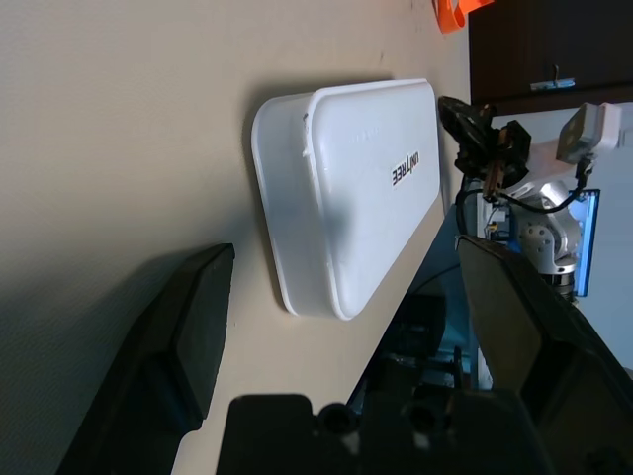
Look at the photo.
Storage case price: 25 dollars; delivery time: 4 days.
(1) If I'm looking through this camera, how far away is pixel (526, 174) (m)?
Solution: 0.450
(2) How far back from the lens is the case at pixel (356, 189) (m)?
Solution: 0.158
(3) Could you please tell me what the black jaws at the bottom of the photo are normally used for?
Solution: They are normally used for gripping and holding objects.
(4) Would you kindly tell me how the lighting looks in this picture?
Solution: Rather dim, with soft shadows
(5) Give me the range from the camera to pixel (239, 403). (Unit: m)
Solution: 0.067
(6) distance from camera to pixel (109, 436) (m)?
Solution: 0.063
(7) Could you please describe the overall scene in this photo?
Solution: A white rectangular case with rounded corners and dark lettering on its lid rests on a pale beige surface, between the black jaws of a gripper. In the background there is a white and silver robot arm with dark cables, near a lit screen. A bit of an orange object shows at the top edge.
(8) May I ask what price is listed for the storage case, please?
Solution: 25 dollars
